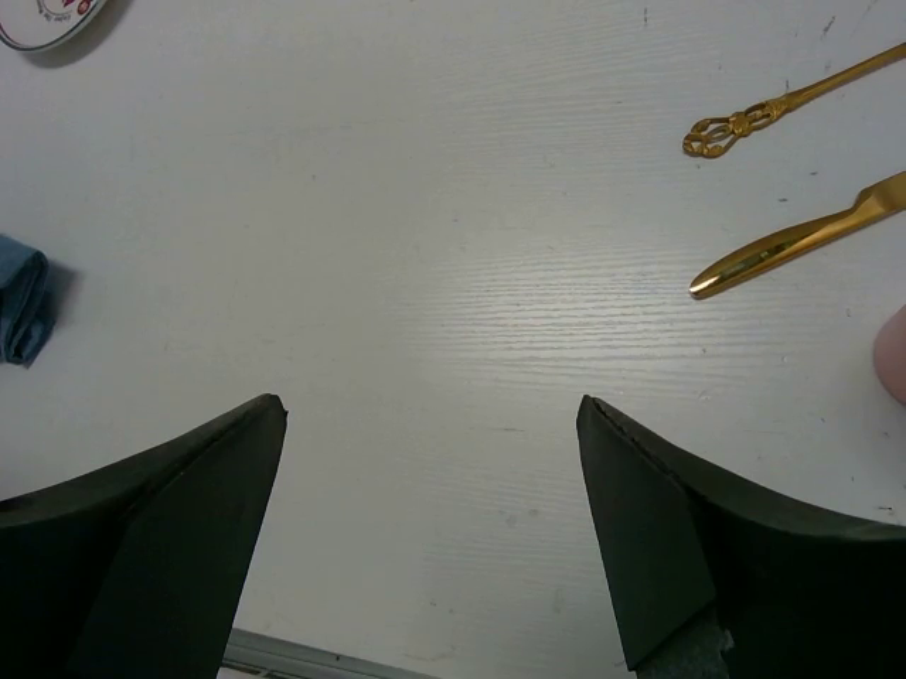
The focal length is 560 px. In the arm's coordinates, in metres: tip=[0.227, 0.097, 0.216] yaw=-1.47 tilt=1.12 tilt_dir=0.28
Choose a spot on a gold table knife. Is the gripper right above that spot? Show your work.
Gold table knife: pixel (879, 201)
Where the gripper would land: (560, 436)
Gap right in the image: about 0.176 m
Gap up in the image: about 0.124 m
Image right, in the arm's axes = (cos(yaw), sin(yaw)) = (cos(-1.47), sin(-1.47)) = (0.101, -0.995)
Image up, in the arm's axes = (-sin(yaw), cos(yaw)) = (0.995, 0.101)
Move = gap right * image right + gap up * image up = 0.176 * (0.101, -0.995) + 0.124 * (0.995, 0.101) = (0.141, -0.163) m
New position = tip + move = (0.227, 0.097) + (0.141, -0.163) = (0.368, -0.066) m
Length of the move = sqrt(0.141^2 + (-0.163)^2) = 0.216 m
Lined up (within 0.02 m)? 0.216 >= 0.02, so no
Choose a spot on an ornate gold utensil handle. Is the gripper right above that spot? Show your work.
Ornate gold utensil handle: pixel (712, 137)
Where the gripper would land: (560, 436)
Gap right in the image: about 0.098 m
Gap up in the image: about 0.177 m
Image right, in the arm's axes = (cos(yaw), sin(yaw)) = (cos(-1.47), sin(-1.47)) = (0.101, -0.995)
Image up, in the arm's axes = (-sin(yaw), cos(yaw)) = (0.995, 0.101)
Move = gap right * image right + gap up * image up = 0.098 * (0.101, -0.995) + 0.177 * (0.995, 0.101) = (0.186, -0.080) m
New position = tip + move = (0.227, 0.097) + (0.186, -0.080) = (0.413, 0.017) m
Length of the move = sqrt(0.186^2 + (-0.080)^2) = 0.202 m
Lined up (within 0.02 m)? 0.202 >= 0.02, so no
